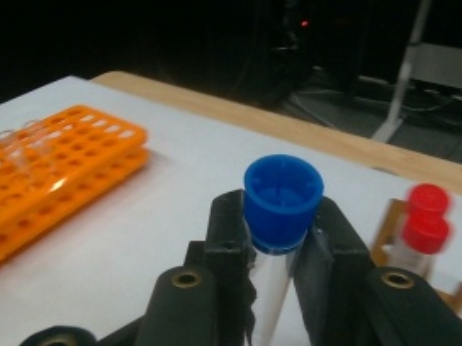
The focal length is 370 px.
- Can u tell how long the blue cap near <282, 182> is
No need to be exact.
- 1 in end to end.
